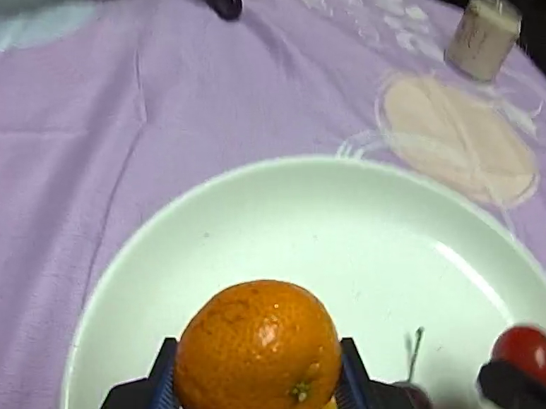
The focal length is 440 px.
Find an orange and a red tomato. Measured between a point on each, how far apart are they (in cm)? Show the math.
Orange: pixel (258, 361), depth ≈ 9.0 cm
Red tomato: pixel (521, 345), depth ≈ 13.8 cm
Offset across the image ≈ 10.1 cm
Depth offset = 13.8 - 9.0 = 4.8 cm
Straight-line distance = √(offset across the image² + depth offset²) = √(10.1² + 4.8²) = 11.2 cm
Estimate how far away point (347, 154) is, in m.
0.285
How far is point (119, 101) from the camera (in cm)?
27.0
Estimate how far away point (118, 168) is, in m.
0.234
